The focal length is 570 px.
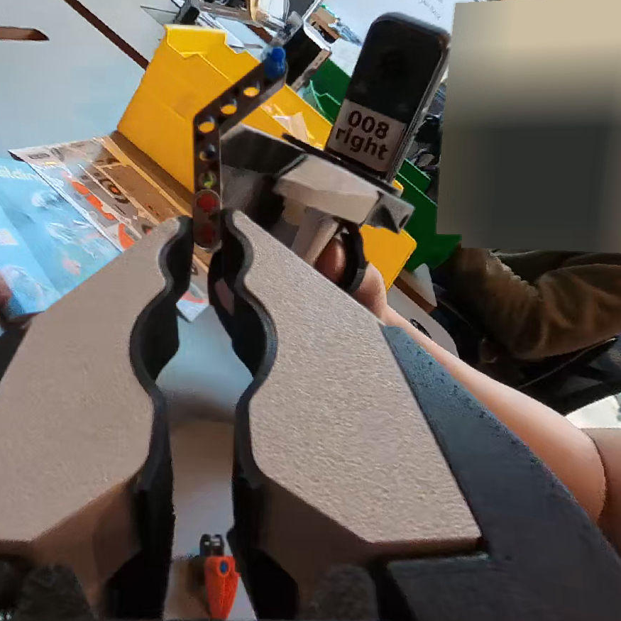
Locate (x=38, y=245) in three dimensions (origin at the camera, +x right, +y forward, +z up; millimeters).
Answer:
(-156, 299, 38)

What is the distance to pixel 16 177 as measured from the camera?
32.9cm

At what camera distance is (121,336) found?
90 mm

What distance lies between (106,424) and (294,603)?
0.647ft

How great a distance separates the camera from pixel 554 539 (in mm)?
72

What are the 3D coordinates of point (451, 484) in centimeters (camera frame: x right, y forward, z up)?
(1.6, 7.6, -2.0)

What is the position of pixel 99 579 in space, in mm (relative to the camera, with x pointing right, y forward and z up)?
(-28, 72, -34)

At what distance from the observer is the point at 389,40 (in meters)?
0.31

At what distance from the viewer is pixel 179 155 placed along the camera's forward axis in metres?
0.50

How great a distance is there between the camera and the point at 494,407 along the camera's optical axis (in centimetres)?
43.7

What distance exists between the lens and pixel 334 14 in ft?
11.78

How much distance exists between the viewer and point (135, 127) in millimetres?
491

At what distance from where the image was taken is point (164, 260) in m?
0.11
